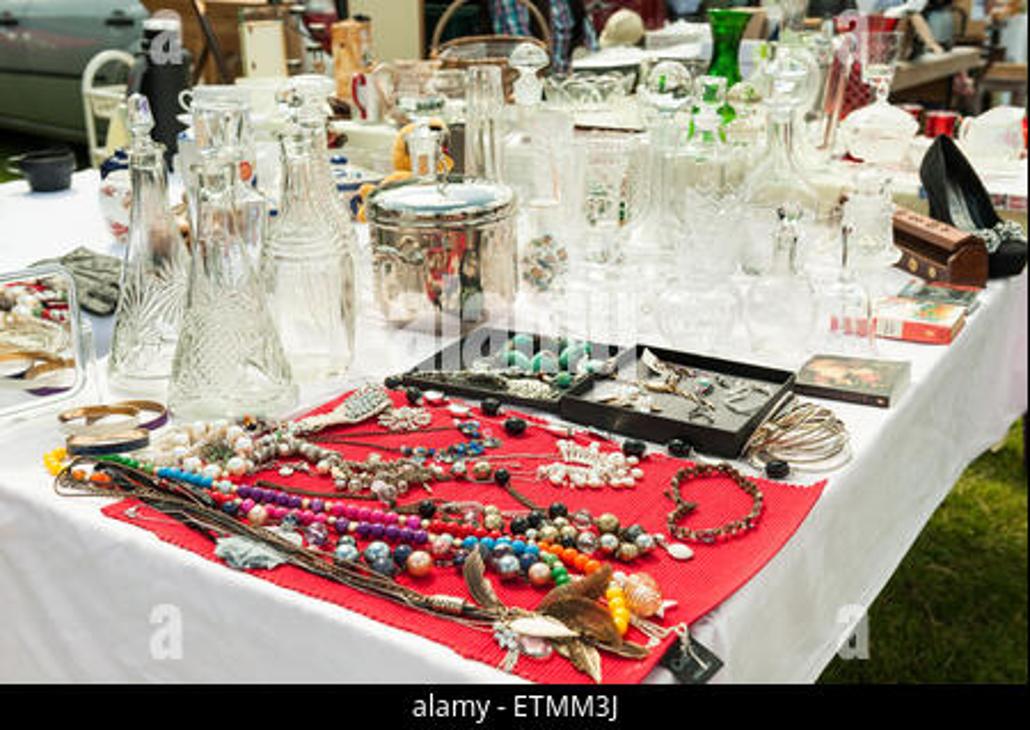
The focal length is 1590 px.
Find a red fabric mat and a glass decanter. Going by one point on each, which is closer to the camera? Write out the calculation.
Red fabric mat: pixel (626, 504), depth ~ 119.6 cm
Glass decanter: pixel (147, 268), depth ~ 138.1 cm
Compare the depths: 119.6 < 138.1
Closer to the camera: red fabric mat
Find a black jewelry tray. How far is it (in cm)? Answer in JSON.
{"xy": [678, 406], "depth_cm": 132.4}
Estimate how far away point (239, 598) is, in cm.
110.8
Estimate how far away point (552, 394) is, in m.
1.353
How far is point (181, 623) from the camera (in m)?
1.145
